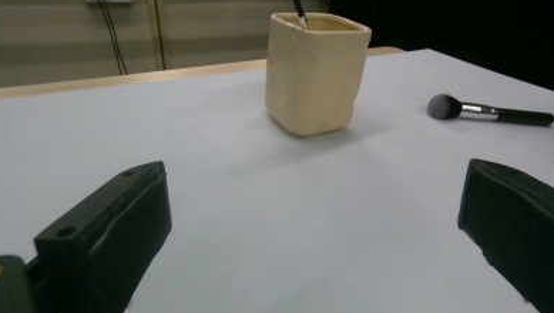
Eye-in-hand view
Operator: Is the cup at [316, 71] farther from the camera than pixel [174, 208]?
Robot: yes
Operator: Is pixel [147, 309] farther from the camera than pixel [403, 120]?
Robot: no
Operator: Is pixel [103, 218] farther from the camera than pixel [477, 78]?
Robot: no
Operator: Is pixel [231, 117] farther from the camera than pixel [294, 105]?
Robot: yes
